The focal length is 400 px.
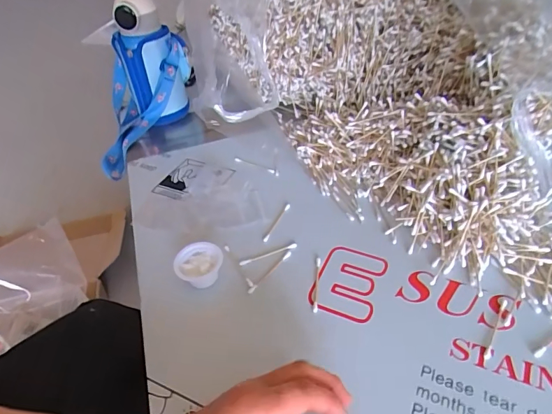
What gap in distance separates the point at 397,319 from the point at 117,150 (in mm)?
557

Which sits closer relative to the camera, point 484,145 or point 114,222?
point 484,145

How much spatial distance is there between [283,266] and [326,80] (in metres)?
0.344

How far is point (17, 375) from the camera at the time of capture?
14.15 inches

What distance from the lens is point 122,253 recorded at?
1.204 m

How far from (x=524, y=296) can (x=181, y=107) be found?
0.610 metres

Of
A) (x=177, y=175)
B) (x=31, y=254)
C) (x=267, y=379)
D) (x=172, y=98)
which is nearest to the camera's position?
(x=267, y=379)

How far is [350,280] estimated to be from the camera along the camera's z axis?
452 millimetres

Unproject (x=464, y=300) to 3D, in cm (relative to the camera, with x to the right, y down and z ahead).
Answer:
(19.6, 9.7, 41.9)

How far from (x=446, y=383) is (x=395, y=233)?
0.180m

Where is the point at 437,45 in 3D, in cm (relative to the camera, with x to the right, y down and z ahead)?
(24.8, -24.8, 61.7)

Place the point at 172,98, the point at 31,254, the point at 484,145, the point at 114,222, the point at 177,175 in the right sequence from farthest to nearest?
the point at 114,222
the point at 31,254
the point at 172,98
the point at 177,175
the point at 484,145

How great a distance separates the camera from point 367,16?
629 millimetres

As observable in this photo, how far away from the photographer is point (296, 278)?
45.6 centimetres

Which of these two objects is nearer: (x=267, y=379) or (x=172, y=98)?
(x=267, y=379)

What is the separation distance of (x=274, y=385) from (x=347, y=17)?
1.830 feet

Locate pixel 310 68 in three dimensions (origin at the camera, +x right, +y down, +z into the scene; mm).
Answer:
(55, -220, 640)

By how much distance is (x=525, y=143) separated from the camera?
1.502ft

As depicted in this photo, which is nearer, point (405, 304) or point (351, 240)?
point (405, 304)

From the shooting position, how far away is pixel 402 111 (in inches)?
22.14

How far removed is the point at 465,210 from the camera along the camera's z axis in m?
0.440

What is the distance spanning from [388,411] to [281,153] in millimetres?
394

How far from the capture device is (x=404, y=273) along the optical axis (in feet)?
1.483
